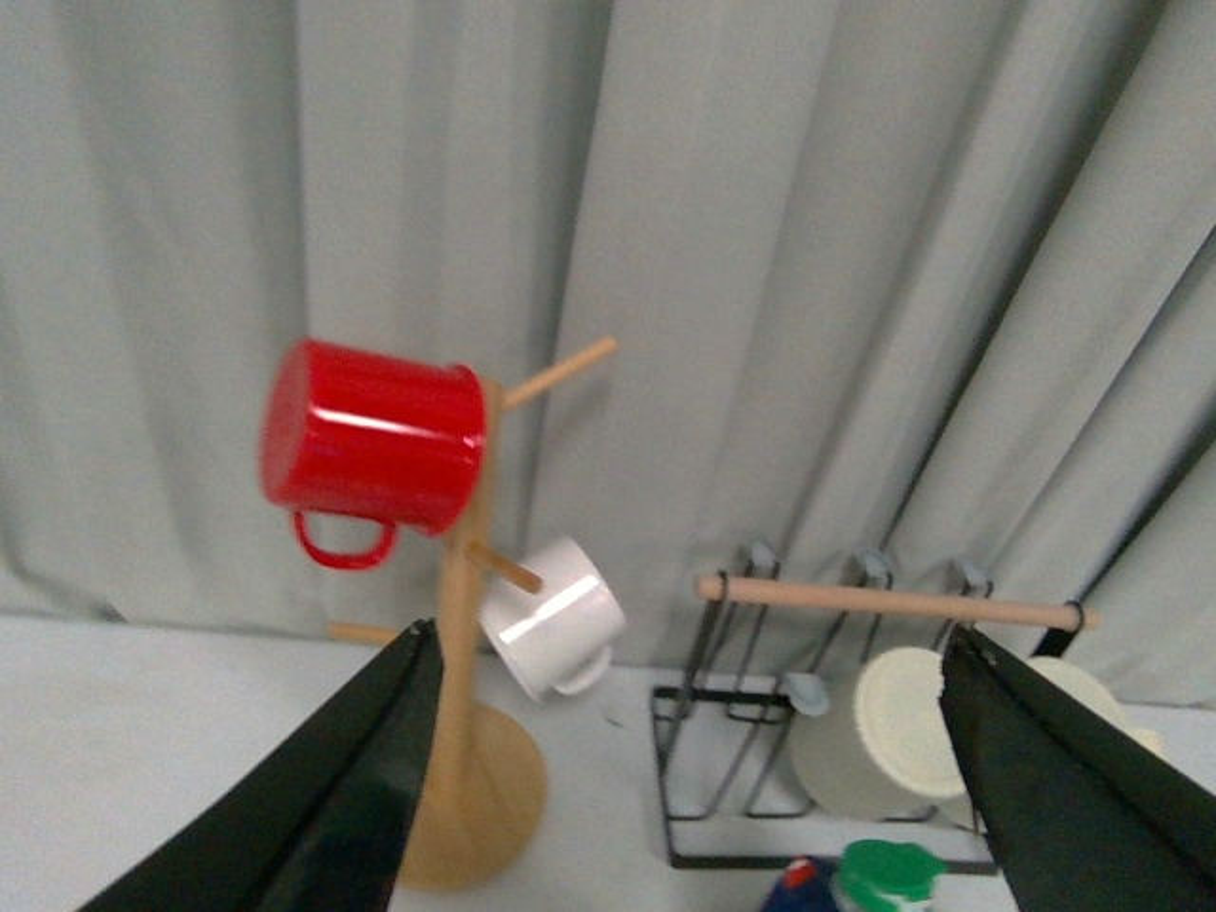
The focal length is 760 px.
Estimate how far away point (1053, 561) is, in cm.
49.5
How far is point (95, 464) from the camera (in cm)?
42.0
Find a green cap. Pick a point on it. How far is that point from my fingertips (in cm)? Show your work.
Where the fingertips would meet: at (675, 627), depth ≈ 10.2 cm
Green cap: at (884, 874), depth ≈ 26.2 cm
Forward = object depth - fingertip depth = 26.2 - 10.2 = 16.0 cm
Right of the fingertips ≈ 8.7 cm
Down from the fingertips ≈ 12.1 cm
Straight-line distance = sqrt(forward^2 + right^2 + down^2) = sqrt(16.0^2 + 8.7^2 + 12.1^2) = 21.9 cm
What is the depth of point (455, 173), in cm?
33.1
